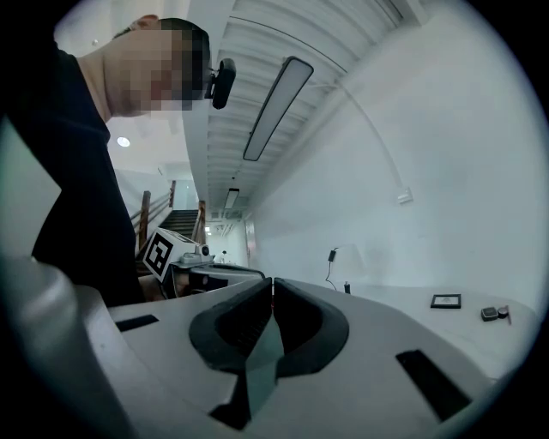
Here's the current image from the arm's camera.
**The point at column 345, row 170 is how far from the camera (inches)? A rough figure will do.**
41 inches from the camera.

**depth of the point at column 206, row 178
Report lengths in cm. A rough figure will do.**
It's 190 centimetres away.

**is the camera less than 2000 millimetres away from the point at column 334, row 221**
Yes

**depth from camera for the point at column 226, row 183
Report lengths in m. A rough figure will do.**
That's 2.20 metres.

